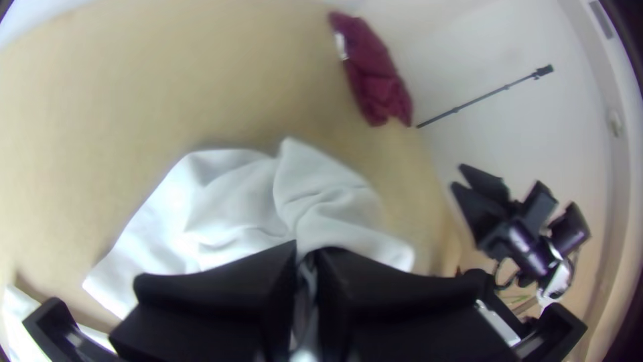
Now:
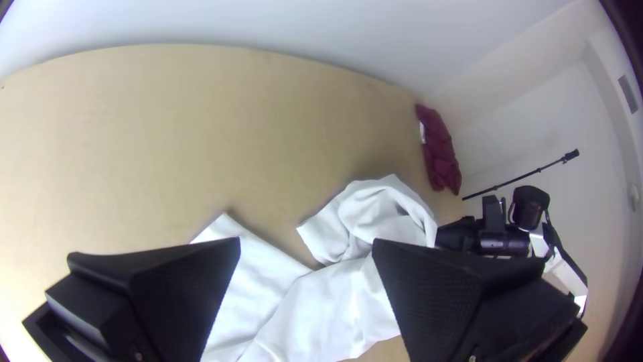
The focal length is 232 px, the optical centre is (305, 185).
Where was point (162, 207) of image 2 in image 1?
out of view
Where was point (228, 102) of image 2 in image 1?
[8, 110]
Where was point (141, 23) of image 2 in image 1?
out of view
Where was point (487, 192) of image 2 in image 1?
[448, 115]
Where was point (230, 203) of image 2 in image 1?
[16, 263]
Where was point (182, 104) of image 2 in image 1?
out of view
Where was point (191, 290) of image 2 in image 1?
on the gripper
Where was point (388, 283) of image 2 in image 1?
on the gripper
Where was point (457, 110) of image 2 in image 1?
[395, 28]
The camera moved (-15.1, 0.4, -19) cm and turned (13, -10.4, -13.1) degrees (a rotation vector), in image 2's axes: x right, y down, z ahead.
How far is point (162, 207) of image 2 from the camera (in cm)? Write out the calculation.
Match in image 1: out of view, so can't triangulate
Depth by eye ≈ 23.4 cm
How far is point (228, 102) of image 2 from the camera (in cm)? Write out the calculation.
Match in image 1: (8, 110)
Lens distortion: too large to triangulate
Depth by eye ≈ 32.4 cm
